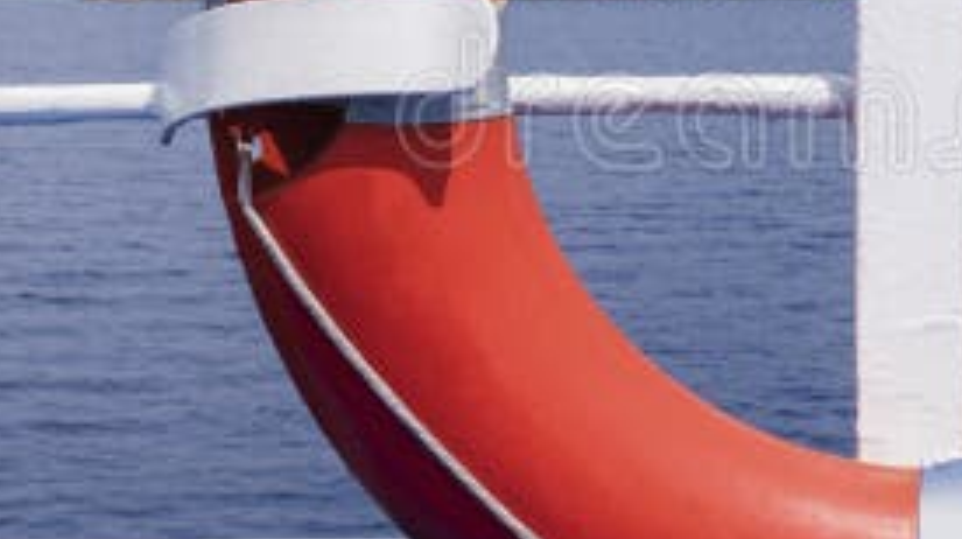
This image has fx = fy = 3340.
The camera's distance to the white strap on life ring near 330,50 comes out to 5.3 feet.
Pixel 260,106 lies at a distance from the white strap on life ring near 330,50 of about 0.2 feet.
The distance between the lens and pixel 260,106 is 5.4 feet.
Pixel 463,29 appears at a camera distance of 5.3 feet.
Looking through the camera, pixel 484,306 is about 5.4 feet away.
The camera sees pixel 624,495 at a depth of 5.4 feet.
